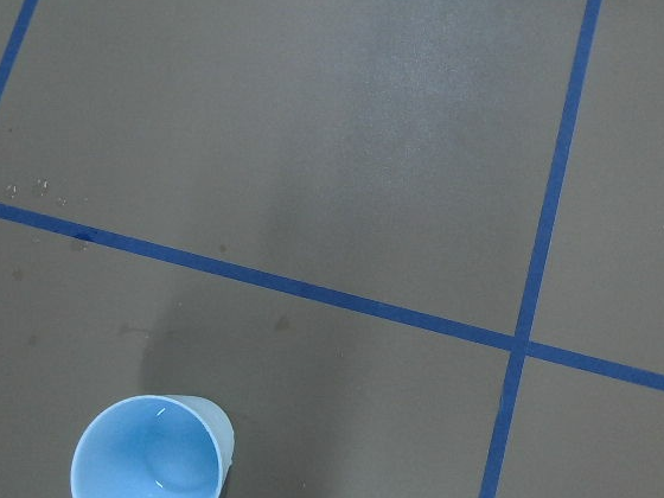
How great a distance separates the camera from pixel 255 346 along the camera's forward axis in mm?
362

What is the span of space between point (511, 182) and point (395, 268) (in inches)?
3.92

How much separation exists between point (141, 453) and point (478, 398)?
216 mm

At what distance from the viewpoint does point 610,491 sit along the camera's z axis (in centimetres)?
34.5

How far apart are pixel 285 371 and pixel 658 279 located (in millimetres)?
255

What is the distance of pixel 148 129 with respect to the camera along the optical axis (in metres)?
0.383

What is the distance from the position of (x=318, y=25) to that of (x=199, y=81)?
0.093 m

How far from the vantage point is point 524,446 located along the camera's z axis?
350 millimetres

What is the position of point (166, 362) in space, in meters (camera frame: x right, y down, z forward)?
(-0.109, 0.075, 0.362)

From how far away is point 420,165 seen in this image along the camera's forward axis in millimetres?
376

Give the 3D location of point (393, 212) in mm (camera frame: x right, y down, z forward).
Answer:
(42, -25, 372)

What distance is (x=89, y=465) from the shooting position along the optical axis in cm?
28.5

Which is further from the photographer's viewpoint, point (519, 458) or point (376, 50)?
point (376, 50)

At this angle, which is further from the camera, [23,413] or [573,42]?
[573,42]

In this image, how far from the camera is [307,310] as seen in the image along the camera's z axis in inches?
14.35

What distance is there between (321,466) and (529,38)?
32.6cm

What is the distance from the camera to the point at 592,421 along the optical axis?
35.1 centimetres

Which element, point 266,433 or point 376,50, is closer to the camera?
point 266,433

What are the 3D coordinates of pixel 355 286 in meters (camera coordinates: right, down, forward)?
(0.015, 0.025, 0.366)

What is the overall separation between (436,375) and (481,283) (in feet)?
0.221

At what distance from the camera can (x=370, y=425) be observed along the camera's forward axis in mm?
354
